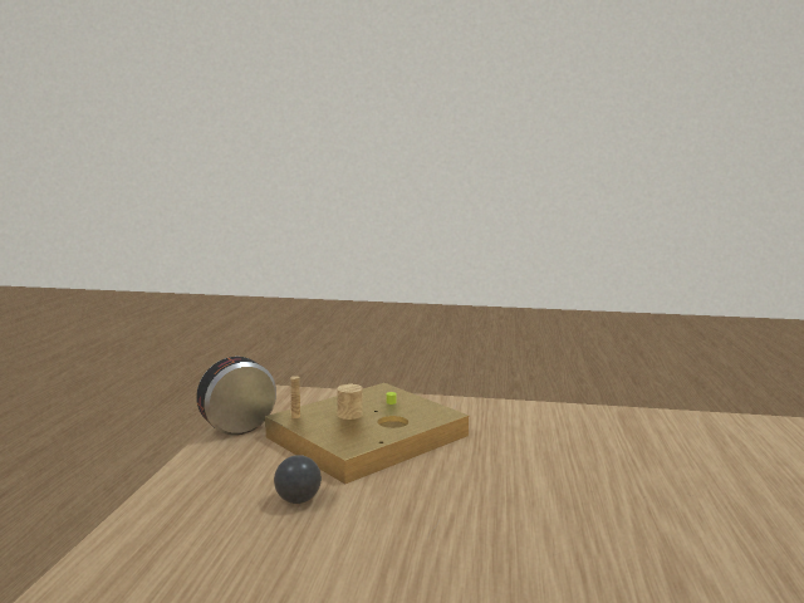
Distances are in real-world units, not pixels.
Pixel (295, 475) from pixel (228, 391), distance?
18.3 centimeters
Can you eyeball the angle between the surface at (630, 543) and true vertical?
90°
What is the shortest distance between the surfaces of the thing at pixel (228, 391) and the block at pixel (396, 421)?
1.5 centimeters
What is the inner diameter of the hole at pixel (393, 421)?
3.5 centimeters
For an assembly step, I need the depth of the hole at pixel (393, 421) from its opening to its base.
0.6 centimeters
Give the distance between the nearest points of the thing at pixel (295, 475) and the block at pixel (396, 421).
3.0 centimeters
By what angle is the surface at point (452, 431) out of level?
90°
